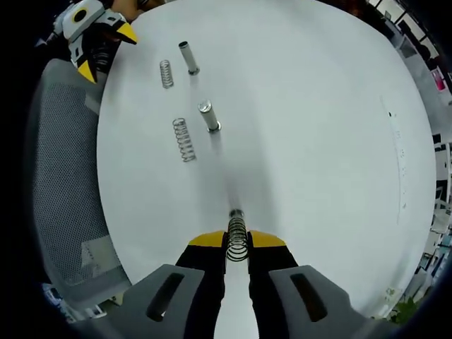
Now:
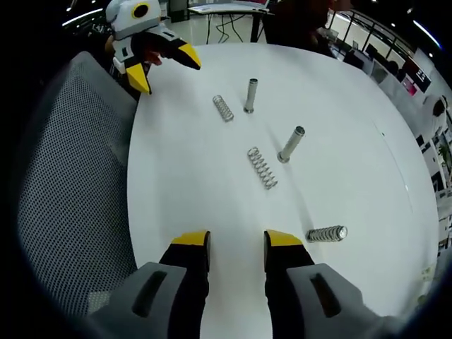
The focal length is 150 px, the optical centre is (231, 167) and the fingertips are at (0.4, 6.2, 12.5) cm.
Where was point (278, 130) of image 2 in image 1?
[220, 95]
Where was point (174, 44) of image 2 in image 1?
[114, 27]
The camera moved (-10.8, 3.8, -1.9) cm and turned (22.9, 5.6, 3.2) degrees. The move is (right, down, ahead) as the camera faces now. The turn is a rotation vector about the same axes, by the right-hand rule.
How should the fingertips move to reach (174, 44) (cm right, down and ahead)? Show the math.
In image 1: (114, 27)
Lens distortion: too large to triangulate
Estimated depth ≈ 14.6 cm
Right of the camera ≈ -8.1 cm
Down from the camera ≈ -17.4 cm
From the fingertips = (right, down, depth) - fingertips = (-8.1, -17.4, 14.6) - (0.4, 6.2, 12.5) = (-8.5, -23.6, 2.1) cm
Would closing now pinch that exact spot? no
